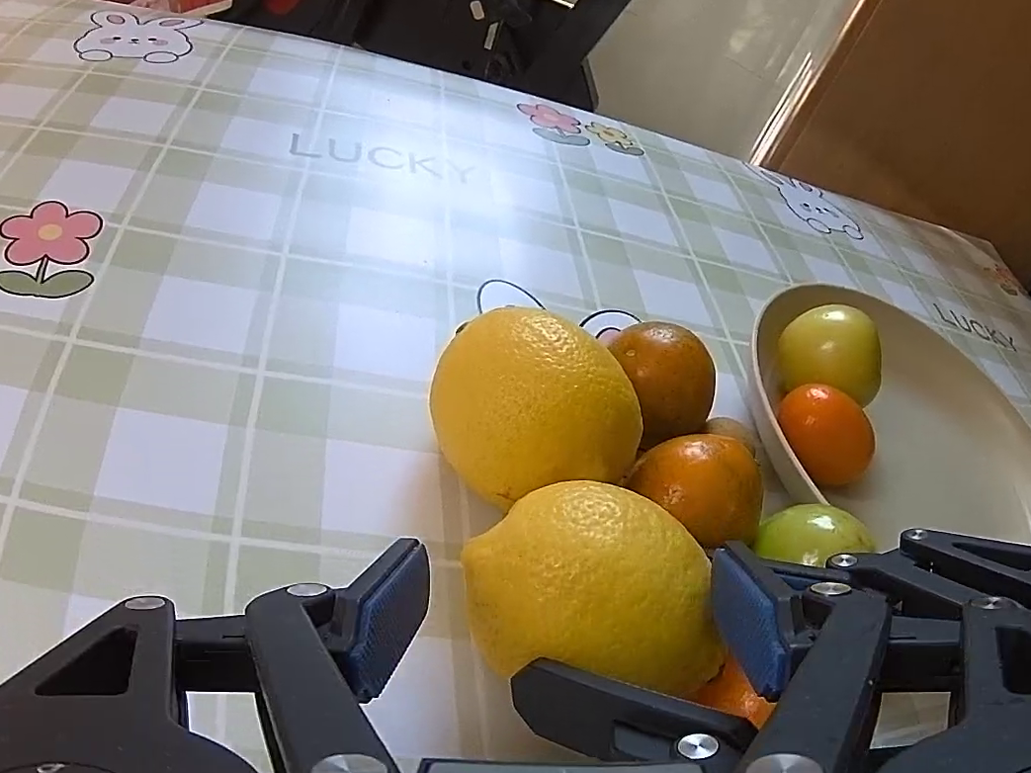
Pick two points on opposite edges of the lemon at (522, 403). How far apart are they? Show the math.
Physical size ≈ 5.4 cm
Edges: (434, 426), (627, 377)
Apparent size = sqrt((627 - 434)^2 + (426 - 377)^2) = 199 px
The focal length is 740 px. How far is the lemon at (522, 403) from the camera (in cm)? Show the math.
Depth = focal length * physical size / apparent size = 740 * 5.4 / 199 = 20.1 cm
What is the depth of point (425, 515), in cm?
20.7
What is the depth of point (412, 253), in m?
0.29
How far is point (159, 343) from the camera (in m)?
0.21
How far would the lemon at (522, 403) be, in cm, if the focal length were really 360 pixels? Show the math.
Depth = focal length * physical size / apparent size = 360 * 5.4 / 199 = 9.8 cm
